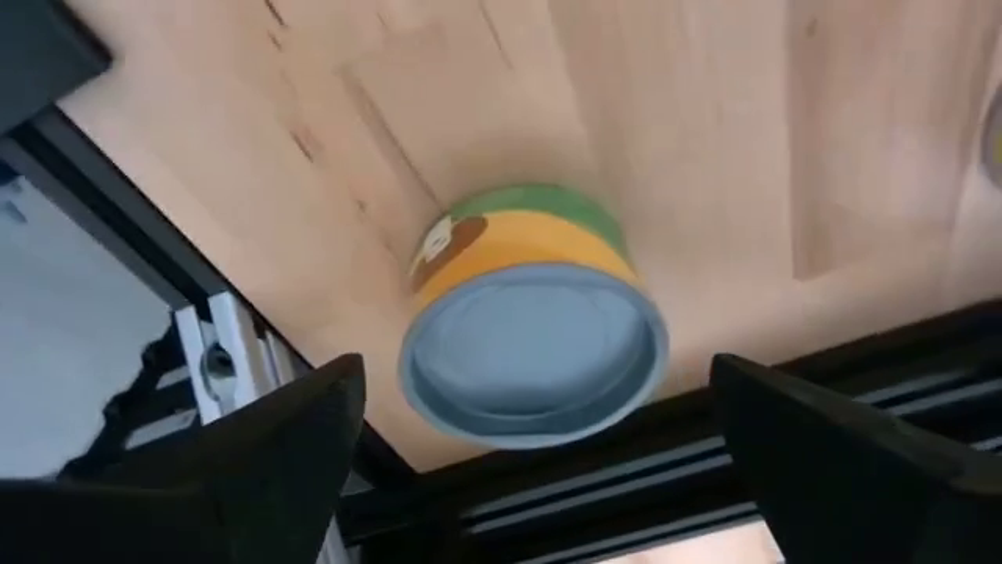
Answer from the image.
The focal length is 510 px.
Quick check: width of the can at (481,368)? (Unit: mm) Roughly is fine.
roughly 54 mm
Please report the distance between the lens and the can at (481,368). (Unit: mm) Roughly is fine.
roughly 136 mm
